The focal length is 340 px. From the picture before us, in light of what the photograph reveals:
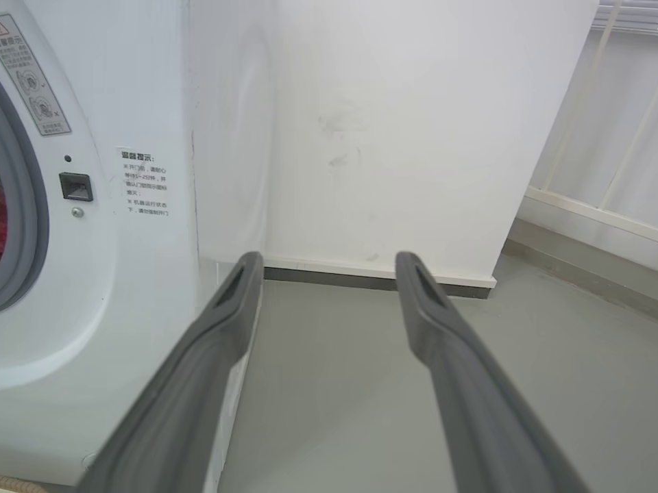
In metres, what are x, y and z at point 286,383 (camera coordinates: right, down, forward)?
(-0.088, 0.281, 0.699)

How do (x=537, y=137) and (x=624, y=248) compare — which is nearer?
(x=537, y=137)

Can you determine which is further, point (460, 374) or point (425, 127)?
point (425, 127)

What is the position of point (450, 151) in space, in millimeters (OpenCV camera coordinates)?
(302, -236, 840)

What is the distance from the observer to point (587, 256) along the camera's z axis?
1289mm

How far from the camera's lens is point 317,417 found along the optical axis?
63.8 centimetres

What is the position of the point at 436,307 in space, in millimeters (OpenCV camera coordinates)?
(28, 16, 88)

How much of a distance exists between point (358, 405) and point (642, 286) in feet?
3.707

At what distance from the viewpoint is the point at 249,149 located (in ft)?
1.518

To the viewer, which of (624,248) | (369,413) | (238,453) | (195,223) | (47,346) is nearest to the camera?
(195,223)

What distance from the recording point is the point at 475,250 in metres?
0.972

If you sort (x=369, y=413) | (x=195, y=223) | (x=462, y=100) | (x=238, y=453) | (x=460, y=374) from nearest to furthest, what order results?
(x=460, y=374), (x=195, y=223), (x=238, y=453), (x=369, y=413), (x=462, y=100)

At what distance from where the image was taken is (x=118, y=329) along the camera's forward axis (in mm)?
309

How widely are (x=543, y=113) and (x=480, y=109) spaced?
0.521 ft

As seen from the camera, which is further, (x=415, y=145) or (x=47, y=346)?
(x=415, y=145)

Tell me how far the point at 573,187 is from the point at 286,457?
4.732ft

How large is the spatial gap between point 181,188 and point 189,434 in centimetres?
21.6

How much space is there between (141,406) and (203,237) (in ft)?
0.775

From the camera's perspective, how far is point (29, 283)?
12.13 inches

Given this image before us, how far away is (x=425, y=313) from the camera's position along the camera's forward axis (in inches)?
3.40

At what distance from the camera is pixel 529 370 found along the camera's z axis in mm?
807

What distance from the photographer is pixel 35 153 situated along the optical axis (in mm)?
250

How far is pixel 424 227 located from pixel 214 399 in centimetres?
91.1
